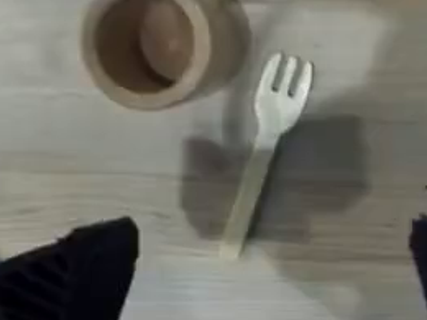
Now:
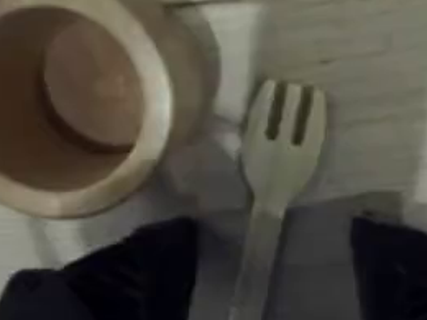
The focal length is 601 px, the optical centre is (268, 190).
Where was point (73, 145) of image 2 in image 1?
[151, 77]
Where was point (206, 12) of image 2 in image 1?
[244, 6]
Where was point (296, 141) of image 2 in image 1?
[290, 94]
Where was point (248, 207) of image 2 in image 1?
[256, 135]
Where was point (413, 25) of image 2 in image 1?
[375, 28]
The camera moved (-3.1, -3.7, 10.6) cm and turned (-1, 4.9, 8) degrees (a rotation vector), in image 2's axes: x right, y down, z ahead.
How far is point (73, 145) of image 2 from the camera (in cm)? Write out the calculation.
In image 1: (151, 77)
Lens distortion: small
Corrected for the turn = (151, 77) rotated by (1, -4.9, -8) degrees = (80, 85)
Disparity in y = 85 − 145 = -60 px
Pixels from centre = 85 − 190 = -105 px
Depth = (focal length × move down − pixels from centre × move ahead) / disparity = (601 × (-3.7) − (-105) × 10.6) / (-60) = (-2223.7 − (-1113)) / (-60) = -1110.7 / (-60) = 18.5 cm
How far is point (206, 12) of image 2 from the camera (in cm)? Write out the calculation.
In image 1: (244, 6)
Lens distortion: small
Corrected for the turn = (244, 6) rotated by (1, -4.9, -8) degrees = (166, 2)
Disparity in x = 166 − 206 = -40 px
Pixels from centre = 166 − 268 = -102 px
Depth = (focal length × move right − pixels from centre × move ahead) / disparity = (601 × (-3.1) − (-102) × 10.6) / (-40) = (-1863.1 − (-1081.2)) / (-40) = -781.9 / (-40) = 19.5 cm
